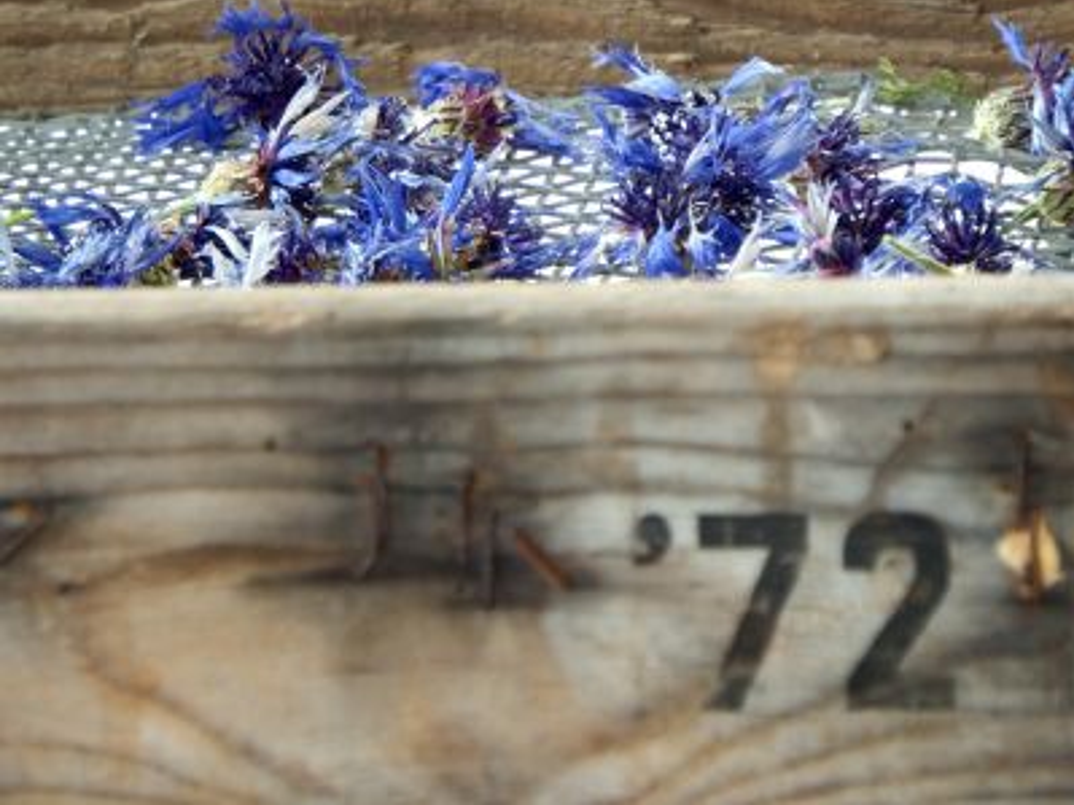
1. From where this photo was taken, how far away is the rusty nail near [375, 512]? Tell me briefly.
I'd estimate 61 centimeters.
2. Next: the digit 7 or pixel [841, 181], which is closer to the camera? Tell me briefly.
The digit 7 is nearer.
3. what is distance of the digit 2 near [908, 612] to the camera
Tell me briefly.
Depth: 60 centimeters.
4. Are the camera and pixel [935, 475] separated by more than 40 centimeters?
yes
5. Based on this photo, what's the distance between the digit 7 near [763, 593] and the rusty nail near [375, 512]? Tell me briefly.
Around 6 centimeters, point to point.
6. Any idea how far the digit 2 near [908, 612] is from the stenciled number 72 near [854, 558]? Tell me briefly.
I'd say 1 centimeter.
7. depth of the stenciled number 72
Tell me briefly.
The depth is 60 centimeters.
